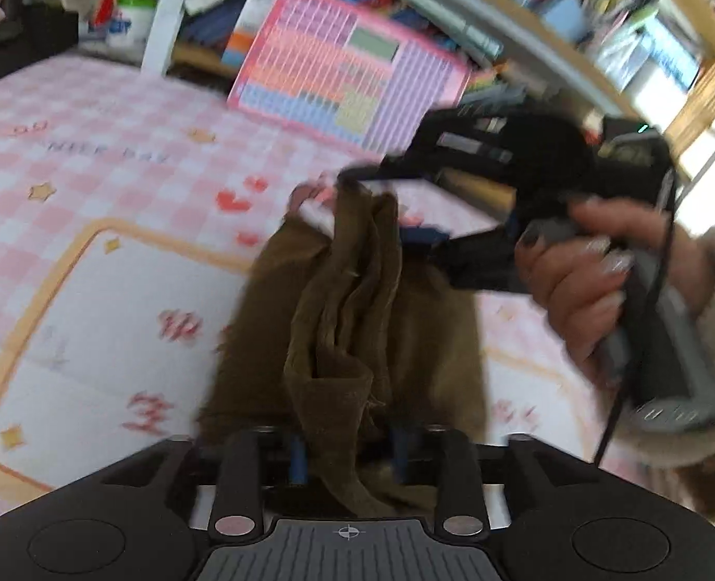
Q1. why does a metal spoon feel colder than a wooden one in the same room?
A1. metal conducts heat away from your hand faster than wood does.

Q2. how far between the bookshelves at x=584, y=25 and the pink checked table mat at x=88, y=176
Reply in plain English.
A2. Close to 662 mm.

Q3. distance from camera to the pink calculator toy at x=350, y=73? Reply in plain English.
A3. I'd estimate 492 mm.

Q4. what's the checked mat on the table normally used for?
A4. covering and protecting the tabletop

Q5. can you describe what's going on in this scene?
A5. a brownish piece of fabric is bunched up on a table, and a hand on the right is holding a dark gripper tool up to it. the tabletop has a pink and white checked pattern with hearts and stars. there's a pink board with a colorful grid behind the fabric, and cluttered shelves in the background.

